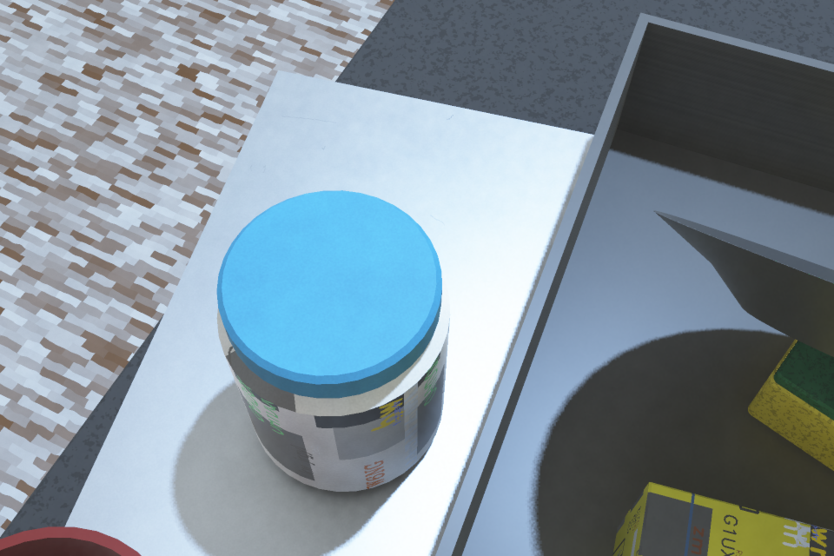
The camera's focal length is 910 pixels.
- Say the depth of the jar at (337, 337).
Options: 11.3 in | 31.7 in | 15.9 in | 22.5 in
- 11.3 in
- Looking at this photo, is point (59, 260) or point (412, 204) farther from where the picture was taken?
Options: point (412, 204) | point (59, 260)
- point (59, 260)
- Using depth, how far is point (59, 260) from the jar at (337, 337)?
Options: 115.5 in | 169.6 in | 53.6 in | 78.7 in
- 53.6 in
- Say the depth of point (372, 102).
Options: 18.7 in | 29.9 in
- 18.7 in
- How far does point (30, 554) lie from the point of view of this shot?
Options: 10.0 in | 28.6 in | 16.9 in
- 10.0 in
- Compare the depth of point (629, 131) and point (731, 548). Which is farther?
Options: point (731, 548) | point (629, 131)
- point (629, 131)
- How far away does point (583, 144) sit from the point where this was shot?
Options: 18.1 in | 34.6 in | 9.5 in
- 18.1 in
